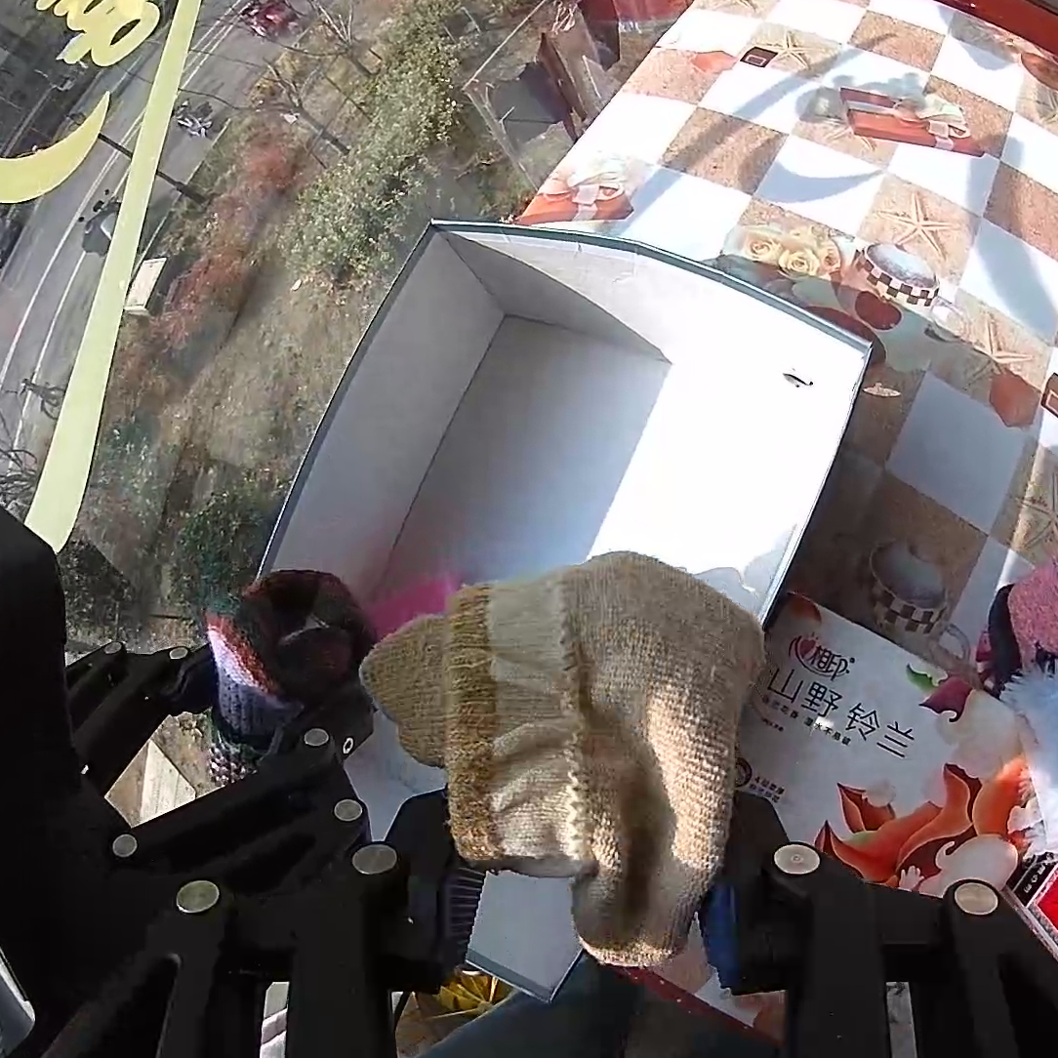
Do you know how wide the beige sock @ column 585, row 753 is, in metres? 0.056
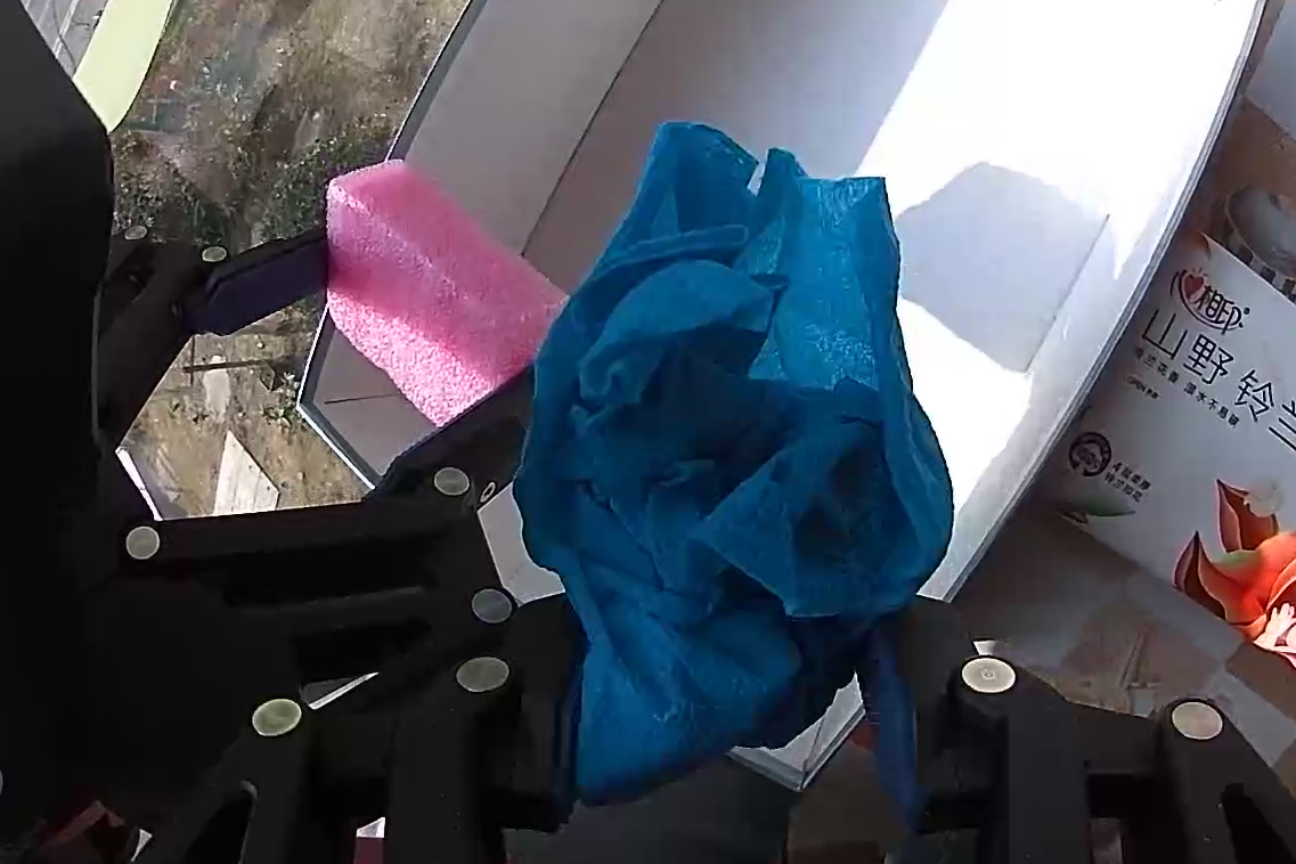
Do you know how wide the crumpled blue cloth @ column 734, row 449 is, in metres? 0.058
